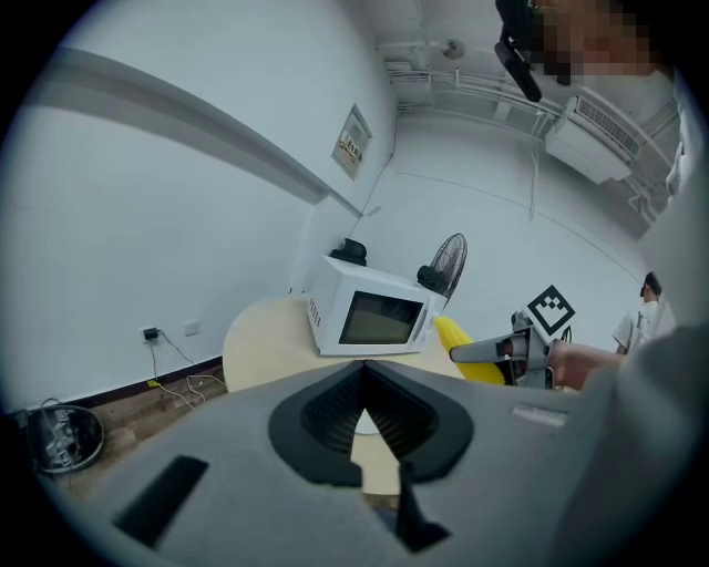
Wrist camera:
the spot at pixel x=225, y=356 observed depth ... 32 centimeters
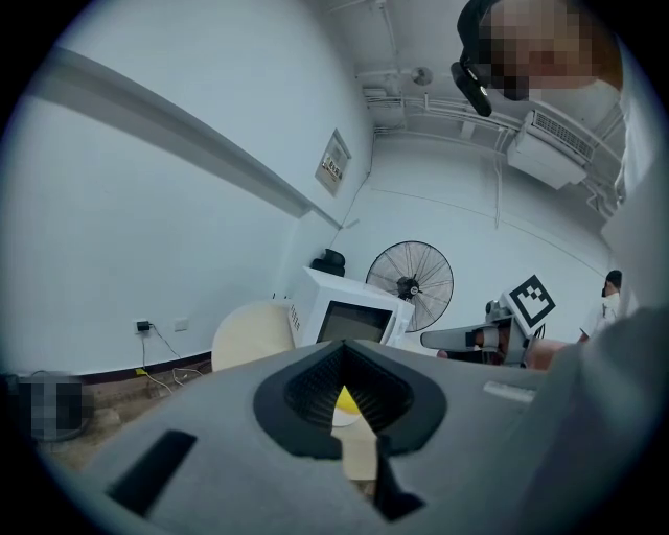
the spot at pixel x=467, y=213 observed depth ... 148 centimeters
